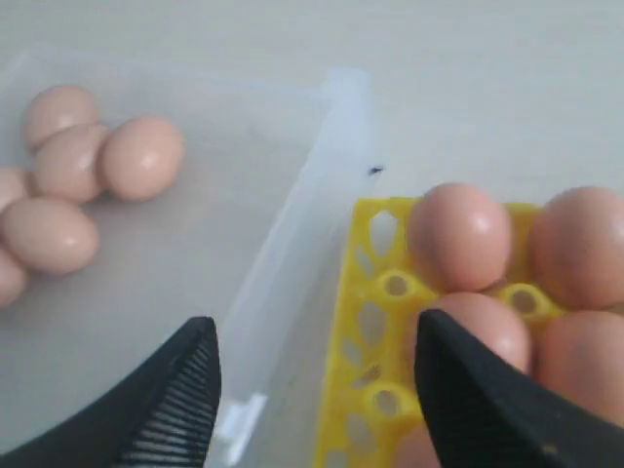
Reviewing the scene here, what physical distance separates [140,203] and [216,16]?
0.624 ft

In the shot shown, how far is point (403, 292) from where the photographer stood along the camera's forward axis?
0.648 feet

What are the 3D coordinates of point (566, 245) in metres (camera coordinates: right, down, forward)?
(0.092, 0.010, 0.173)

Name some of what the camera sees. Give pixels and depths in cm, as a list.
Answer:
- tray (356, 321): 20.1 cm

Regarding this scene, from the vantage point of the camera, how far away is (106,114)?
35.6 cm

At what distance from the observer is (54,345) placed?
0.894 feet

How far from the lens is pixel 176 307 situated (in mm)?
268

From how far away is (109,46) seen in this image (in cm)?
41.1

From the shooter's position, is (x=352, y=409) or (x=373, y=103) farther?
(x=373, y=103)

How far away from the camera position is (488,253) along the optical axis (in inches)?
7.15

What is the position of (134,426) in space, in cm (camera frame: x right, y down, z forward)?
(-2.6, 3.1, 7.2)

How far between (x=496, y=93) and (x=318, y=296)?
0.563 ft

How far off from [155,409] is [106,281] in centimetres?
22.8

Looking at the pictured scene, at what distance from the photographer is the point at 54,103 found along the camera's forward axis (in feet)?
1.005

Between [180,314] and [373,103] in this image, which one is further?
[373,103]

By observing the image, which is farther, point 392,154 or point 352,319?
point 392,154

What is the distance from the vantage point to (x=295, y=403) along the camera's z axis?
0.230 metres

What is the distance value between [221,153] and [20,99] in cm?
14.6
